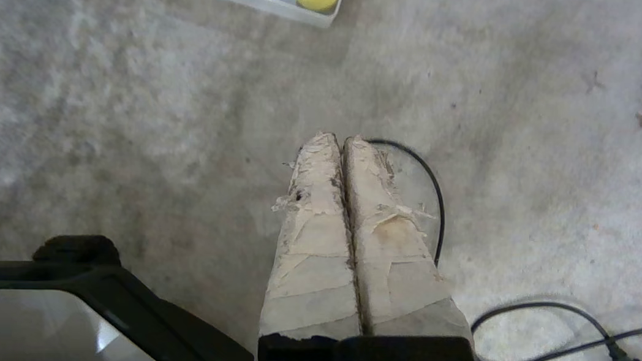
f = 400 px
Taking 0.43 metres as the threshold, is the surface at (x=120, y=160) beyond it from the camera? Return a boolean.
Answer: true
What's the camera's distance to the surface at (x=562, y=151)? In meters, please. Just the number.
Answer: 0.553
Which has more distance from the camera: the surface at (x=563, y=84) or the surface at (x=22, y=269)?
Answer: surface at (x=563, y=84)
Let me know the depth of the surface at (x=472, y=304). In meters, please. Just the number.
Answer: 0.562
